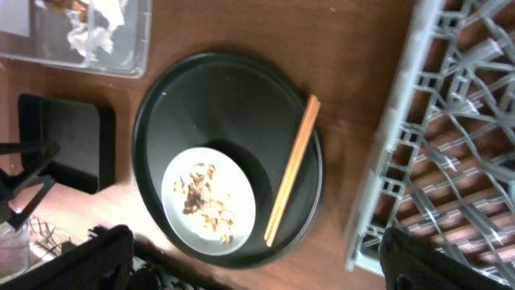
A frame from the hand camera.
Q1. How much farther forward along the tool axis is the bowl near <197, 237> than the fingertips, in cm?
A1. Approx. 28.6 centimetres

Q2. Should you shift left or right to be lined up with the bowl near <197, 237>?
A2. Left

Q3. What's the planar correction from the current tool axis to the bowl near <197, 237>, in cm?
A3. 10.6 centimetres left, then 27.6 centimetres down

